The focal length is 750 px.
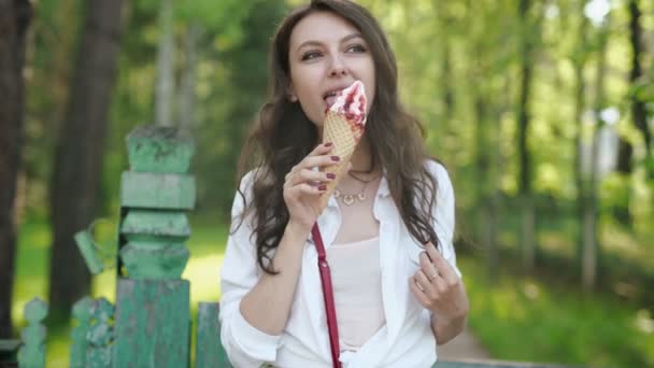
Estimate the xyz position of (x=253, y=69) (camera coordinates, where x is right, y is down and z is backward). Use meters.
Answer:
(-2.81, -4.36, -28.44)

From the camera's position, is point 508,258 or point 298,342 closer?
point 298,342

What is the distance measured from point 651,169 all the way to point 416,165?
2.30m

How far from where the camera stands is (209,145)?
31594mm

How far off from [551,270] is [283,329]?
11471 millimetres

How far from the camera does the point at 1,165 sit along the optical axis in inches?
167

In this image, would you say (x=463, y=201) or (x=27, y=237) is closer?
(x=463, y=201)

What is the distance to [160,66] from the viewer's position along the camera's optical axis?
48.9 ft

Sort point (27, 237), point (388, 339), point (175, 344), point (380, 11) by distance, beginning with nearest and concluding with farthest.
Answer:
point (388, 339) < point (175, 344) < point (380, 11) < point (27, 237)

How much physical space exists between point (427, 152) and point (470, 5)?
1220 cm

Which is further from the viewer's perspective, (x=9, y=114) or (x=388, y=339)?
(x=9, y=114)

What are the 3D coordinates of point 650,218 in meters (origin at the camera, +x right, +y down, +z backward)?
(3.90, 0.42, -9.02)

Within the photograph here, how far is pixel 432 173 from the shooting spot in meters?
2.59

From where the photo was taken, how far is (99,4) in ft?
26.5

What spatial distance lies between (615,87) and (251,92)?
17.1 meters

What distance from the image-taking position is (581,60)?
5.89 meters

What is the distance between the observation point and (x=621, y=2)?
19.2ft

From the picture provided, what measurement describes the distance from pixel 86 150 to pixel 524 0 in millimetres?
6493

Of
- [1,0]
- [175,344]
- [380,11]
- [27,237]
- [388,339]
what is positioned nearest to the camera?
[388,339]

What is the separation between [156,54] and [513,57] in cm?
2129

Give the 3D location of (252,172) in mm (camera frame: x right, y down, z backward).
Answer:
(-260, -39, -2594)

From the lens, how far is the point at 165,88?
1445cm

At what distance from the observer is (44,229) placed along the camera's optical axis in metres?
27.5
